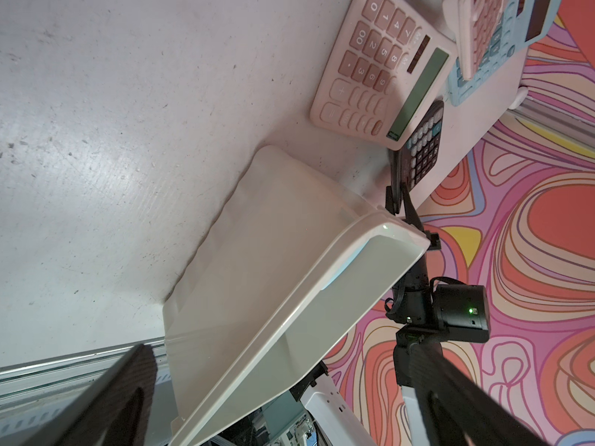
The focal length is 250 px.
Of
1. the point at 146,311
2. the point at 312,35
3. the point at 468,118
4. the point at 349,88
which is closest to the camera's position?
the point at 312,35

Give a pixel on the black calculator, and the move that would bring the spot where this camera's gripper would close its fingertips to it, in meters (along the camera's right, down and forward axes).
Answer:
(423, 146), offset (0.209, -0.168, 0.317)

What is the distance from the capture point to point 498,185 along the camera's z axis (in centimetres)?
65.2

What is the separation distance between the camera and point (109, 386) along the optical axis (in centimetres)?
7.4

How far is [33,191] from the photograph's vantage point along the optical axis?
166 millimetres

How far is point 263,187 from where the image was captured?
0.729ft

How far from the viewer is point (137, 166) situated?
19.3 cm

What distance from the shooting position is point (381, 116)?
29.2 cm

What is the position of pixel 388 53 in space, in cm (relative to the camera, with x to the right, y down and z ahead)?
(8.8, -15.4, 24.1)

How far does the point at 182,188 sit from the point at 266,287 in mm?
118

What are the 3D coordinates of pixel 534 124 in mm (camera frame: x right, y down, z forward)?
(600, -233, 630)

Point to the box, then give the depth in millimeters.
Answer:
(266, 250), 201 millimeters

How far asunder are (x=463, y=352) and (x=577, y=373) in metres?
0.197

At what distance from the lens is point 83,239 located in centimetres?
20.6

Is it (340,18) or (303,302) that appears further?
(340,18)

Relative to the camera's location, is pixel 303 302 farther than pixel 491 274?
No

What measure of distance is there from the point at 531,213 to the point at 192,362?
77.6 cm

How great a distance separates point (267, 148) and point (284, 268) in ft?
0.379

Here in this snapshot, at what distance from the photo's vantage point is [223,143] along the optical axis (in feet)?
0.735
